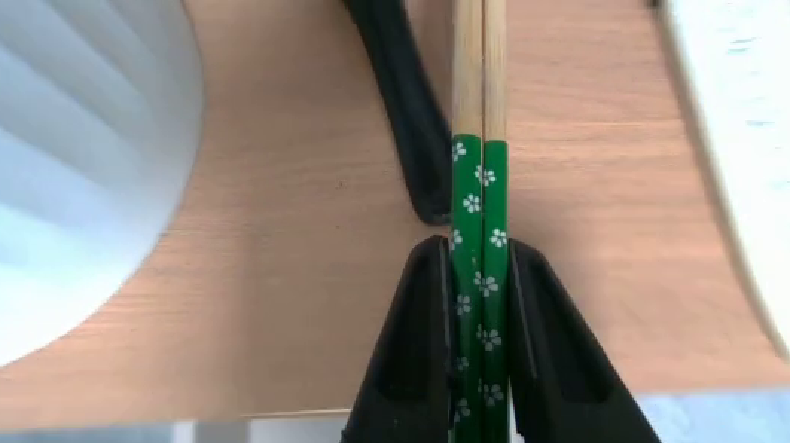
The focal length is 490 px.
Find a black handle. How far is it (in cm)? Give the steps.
Pixel: (397, 121)
Opposite edges: (387, 114), (435, 98)
Apparent size = sqrt((435 - 387)^2 + (114 - 98)^2) = 51 px
Real size: about 1.7 cm
Distance = focal length * real size / apparent size = 490 * 1.7 / 51 = 16.3 cm
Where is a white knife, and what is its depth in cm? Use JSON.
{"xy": [771, 193], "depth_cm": 16.6}
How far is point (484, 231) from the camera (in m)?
0.12
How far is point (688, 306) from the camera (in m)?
0.17
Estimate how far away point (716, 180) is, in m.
0.17
